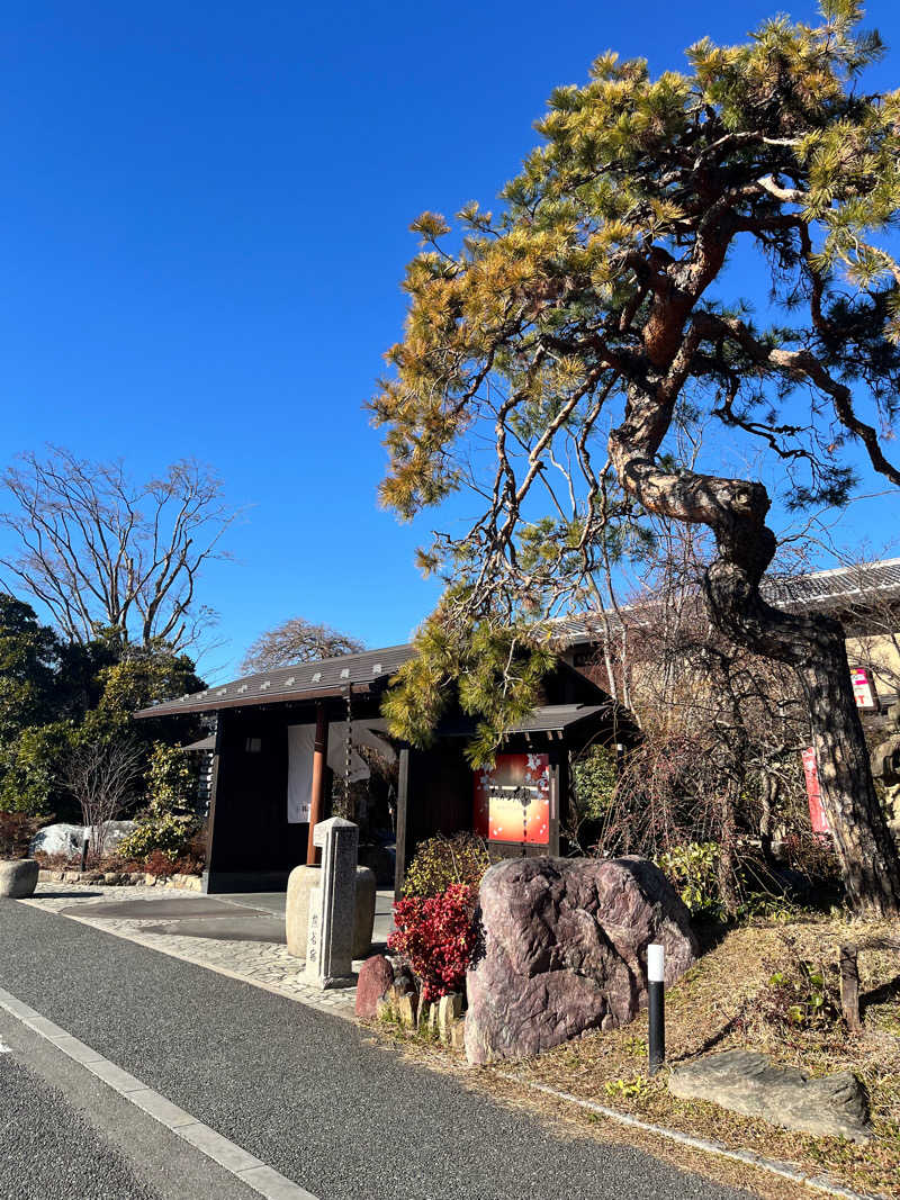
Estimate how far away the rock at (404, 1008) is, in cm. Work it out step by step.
Edges: (403, 989), (403, 1028)
Real size ~ 29.6 cm
Size in pixels = 1028 - 989 = 39 px
Focal length ~ 800 px
Depth = focal length * real size / size in pixels = 800 * 29.6 / 39 = 607.2 cm
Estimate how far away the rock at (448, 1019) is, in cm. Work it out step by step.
Edges: (451, 994), (451, 1046)
Real size ~ 38.0 cm
Size in pixels = 1046 - 994 = 52 px
Depth = focal length * real size / size in pixels = 800 * 38.0 / 52 = 584.6 cm
